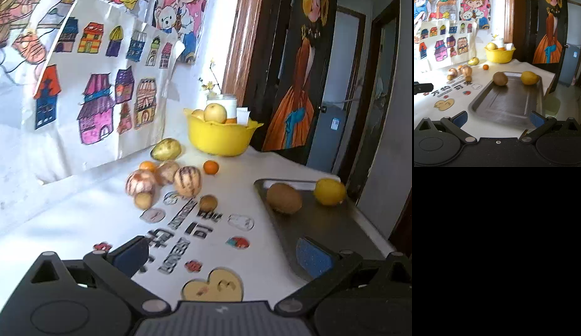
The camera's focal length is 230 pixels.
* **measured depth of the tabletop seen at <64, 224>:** 258 millimetres.
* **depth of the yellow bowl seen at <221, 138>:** 569 millimetres.
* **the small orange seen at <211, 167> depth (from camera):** 494 millimetres.
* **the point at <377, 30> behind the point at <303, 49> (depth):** 624 millimetres.
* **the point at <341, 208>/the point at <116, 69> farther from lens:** The point at <341, 208>.
